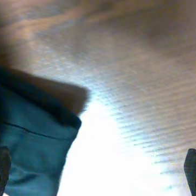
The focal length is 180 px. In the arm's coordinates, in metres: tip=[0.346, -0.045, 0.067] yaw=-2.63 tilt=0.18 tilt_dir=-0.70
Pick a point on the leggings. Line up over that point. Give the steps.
Leggings: at (27, 130)
Where the gripper would land: (103, 112)
Error right in the picture ≈ -0.065 m
Error up in the picture ≈ -0.012 m
Picture right, in the arm's axes = (cos(yaw), sin(yaw)) = (cos(-2.63), sin(-2.63)) = (-0.872, -0.490)
Picture up, in the arm's axes = (-sin(yaw), cos(yaw)) = (0.490, -0.872)
Move = error right · picture right + error up · picture up = -0.065 · (-0.872, -0.490) + (-0.012) · (0.490, -0.872) = (0.051, 0.042) m
New position = tip + move = (0.346, -0.045) + (0.051, 0.042) = (0.397, -0.003) m
Length of the move = √(0.051² + 0.042²) = 0.066 m
Lined up already (within 0.02 m)? 0.066 ≥ 0.02, so no
